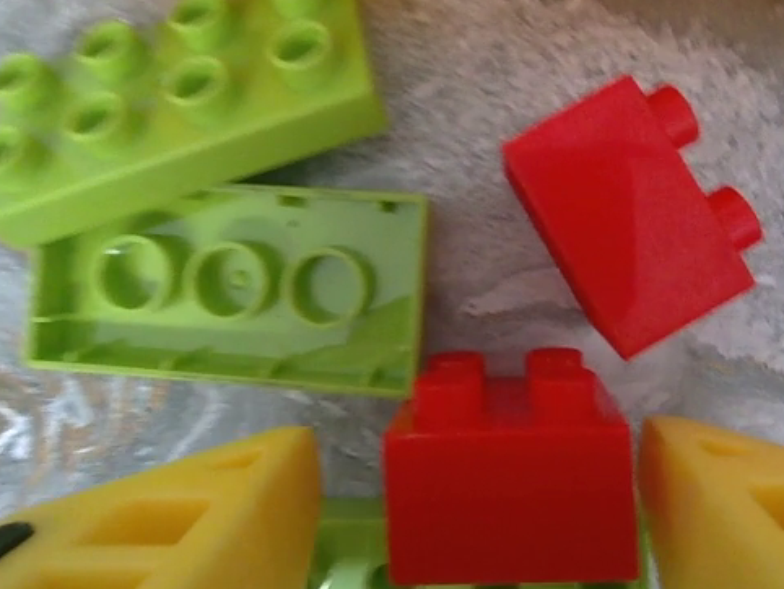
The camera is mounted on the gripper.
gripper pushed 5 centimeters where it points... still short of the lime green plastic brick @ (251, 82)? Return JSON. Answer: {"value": false}
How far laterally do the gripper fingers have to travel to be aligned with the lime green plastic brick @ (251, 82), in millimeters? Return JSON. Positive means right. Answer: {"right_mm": -34}
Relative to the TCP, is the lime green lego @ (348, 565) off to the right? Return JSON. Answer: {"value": false}
